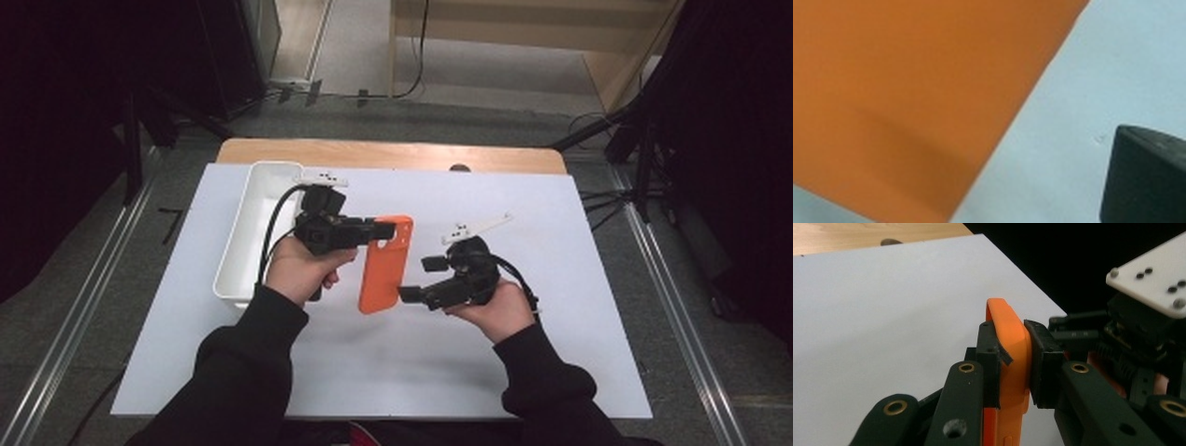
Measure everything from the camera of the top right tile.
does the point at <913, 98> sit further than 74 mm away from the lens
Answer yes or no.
Yes.
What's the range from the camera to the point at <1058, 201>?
207 mm.
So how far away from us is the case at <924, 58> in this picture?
109 mm.
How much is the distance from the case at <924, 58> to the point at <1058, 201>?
121 mm.
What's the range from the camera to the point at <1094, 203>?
204 mm.
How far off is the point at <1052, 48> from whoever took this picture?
106 mm.
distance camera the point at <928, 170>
128 mm.
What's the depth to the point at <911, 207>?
137 mm.
